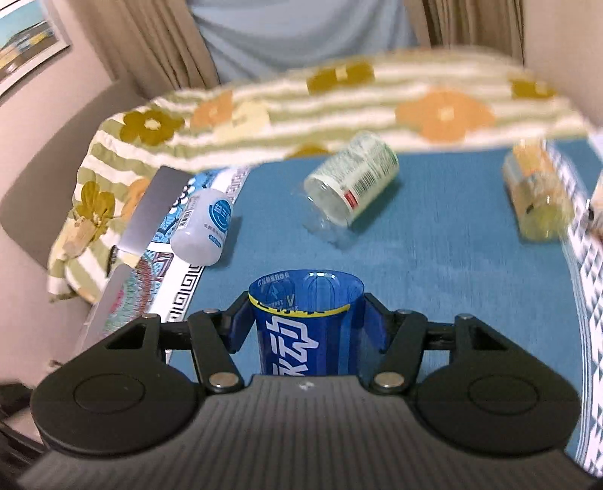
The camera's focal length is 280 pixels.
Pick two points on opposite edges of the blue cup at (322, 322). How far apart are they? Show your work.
True span ~ 4.8 cm
Endpoints: (256, 322), (362, 322)
Span in the image = 362 - 256 = 106 px
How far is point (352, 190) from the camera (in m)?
0.247
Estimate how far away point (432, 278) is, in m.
0.221
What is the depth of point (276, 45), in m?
1.245
